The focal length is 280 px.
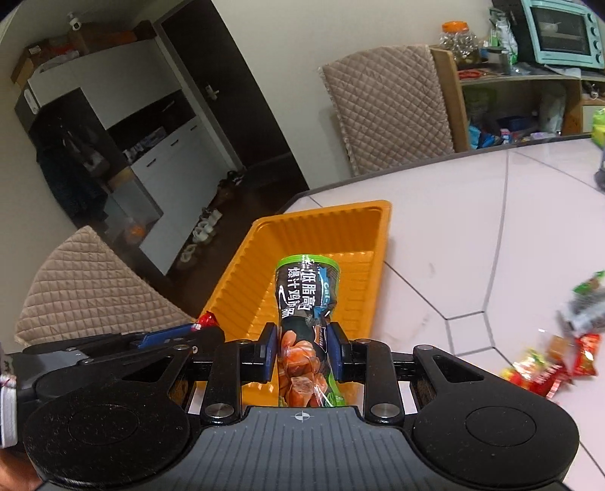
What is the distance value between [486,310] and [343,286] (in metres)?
0.185

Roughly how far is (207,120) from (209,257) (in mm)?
1636

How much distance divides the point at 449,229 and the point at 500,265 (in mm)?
97

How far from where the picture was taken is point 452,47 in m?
0.724

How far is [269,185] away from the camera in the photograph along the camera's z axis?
8.487ft

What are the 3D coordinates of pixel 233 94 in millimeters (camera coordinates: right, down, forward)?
(-719, -1748, 2533)

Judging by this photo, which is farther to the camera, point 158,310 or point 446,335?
point 158,310

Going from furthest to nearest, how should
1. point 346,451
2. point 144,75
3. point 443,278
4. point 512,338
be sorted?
point 144,75 > point 443,278 > point 512,338 > point 346,451

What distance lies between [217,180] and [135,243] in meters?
1.270

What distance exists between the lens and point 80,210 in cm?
154.1

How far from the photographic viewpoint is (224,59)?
2256mm

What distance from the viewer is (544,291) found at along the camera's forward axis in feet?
0.763

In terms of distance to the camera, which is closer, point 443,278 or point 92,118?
point 443,278

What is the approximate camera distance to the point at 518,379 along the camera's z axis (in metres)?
0.180

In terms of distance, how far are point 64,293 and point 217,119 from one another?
2.757 meters

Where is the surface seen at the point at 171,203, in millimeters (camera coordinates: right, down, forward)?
(-1102, -485, 2174)

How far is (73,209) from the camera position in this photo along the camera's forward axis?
1502 millimetres

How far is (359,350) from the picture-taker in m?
0.098

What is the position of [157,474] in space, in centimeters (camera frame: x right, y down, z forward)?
(-2.6, 3.8, 3.4)

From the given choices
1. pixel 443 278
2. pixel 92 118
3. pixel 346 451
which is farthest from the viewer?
pixel 92 118

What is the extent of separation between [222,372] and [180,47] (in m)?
3.377

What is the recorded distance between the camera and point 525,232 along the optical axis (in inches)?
11.58
